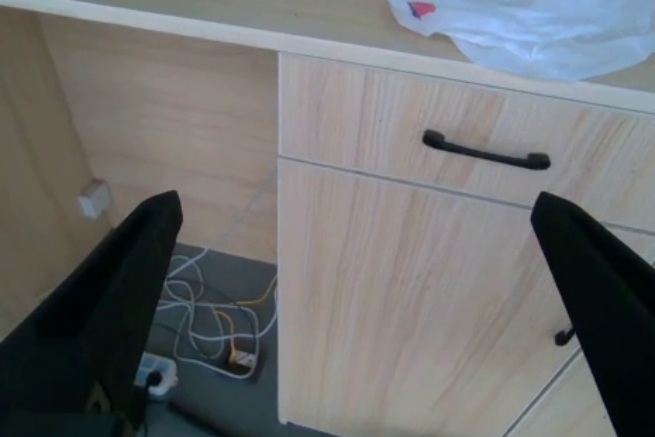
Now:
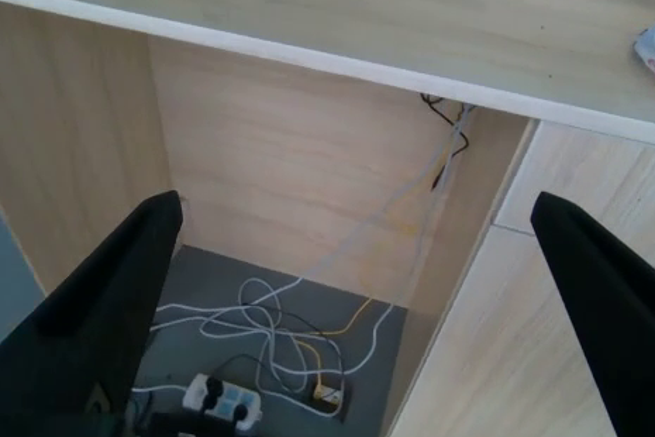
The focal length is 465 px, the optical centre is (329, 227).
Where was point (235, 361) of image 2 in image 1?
[153, 331]
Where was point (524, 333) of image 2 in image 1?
[343, 263]
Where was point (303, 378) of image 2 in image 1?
[219, 344]
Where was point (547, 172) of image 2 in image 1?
[301, 101]
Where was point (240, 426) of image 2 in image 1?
[153, 391]
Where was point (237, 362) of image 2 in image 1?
[154, 333]
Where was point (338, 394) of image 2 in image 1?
[253, 357]
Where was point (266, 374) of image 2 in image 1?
[185, 343]
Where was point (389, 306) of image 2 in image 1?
hidden
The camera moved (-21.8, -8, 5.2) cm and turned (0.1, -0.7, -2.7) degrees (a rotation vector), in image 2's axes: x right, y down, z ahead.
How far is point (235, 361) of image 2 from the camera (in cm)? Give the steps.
Match in image 1: (153, 331)
Lens distortion: small
Without the rotation = (153, 331) rotated by (-0.1, 0.7, 2.7) degrees = (155, 323)
Parallax in x = 155 - 235 = -80 px
Pixels from centre = 155 - 329 = -174 px
Depth = (focal length * move right - pixels from centre * move ahead) / parallax = (465 * (-21.8) - (-174) * 5.2) / (-80) = (-10137 - (-904.8)) / (-80) = -9232.2 / (-80) = 115.4 cm
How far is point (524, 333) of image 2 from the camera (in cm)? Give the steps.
Match in image 1: (343, 263)
Lens distortion: small
Without the rotation = (343, 263) rotated by (-0.1, 0.7, 2.7) degrees = (347, 265)
Parallax in x = 347 - 524 = -177 px
Pixels from centre = 347 - 329 = 18 px
Depth = (focal length * move right - pixels from centre * move ahead) / parallax = (465 * (-21.8) - 18 * 5.2) / (-177) = (-10137 - 93.6) / (-177) = -10230.6 / (-177) = 57.8 cm
